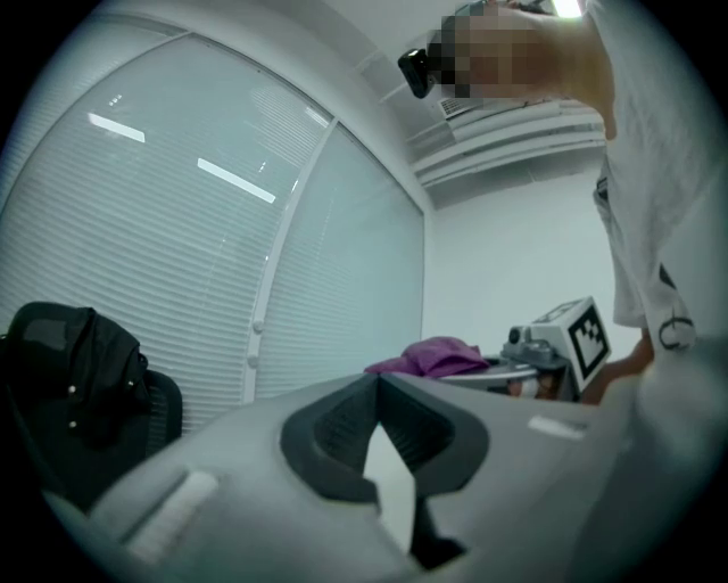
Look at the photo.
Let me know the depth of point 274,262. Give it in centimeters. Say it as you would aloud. Fifty-six centimetres
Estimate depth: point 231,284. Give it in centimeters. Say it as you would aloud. Forty-six centimetres
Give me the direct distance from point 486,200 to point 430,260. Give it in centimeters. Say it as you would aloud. Eighty-eight centimetres
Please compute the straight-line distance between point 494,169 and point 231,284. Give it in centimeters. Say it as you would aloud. Two hundred fifty centimetres
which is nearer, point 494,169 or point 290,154 Point 290,154
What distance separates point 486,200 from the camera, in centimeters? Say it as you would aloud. One hundred forty-three centimetres
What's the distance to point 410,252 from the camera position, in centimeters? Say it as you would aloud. One hundred twenty-nine centimetres
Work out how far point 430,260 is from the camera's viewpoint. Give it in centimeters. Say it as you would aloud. One hundred fifty centimetres
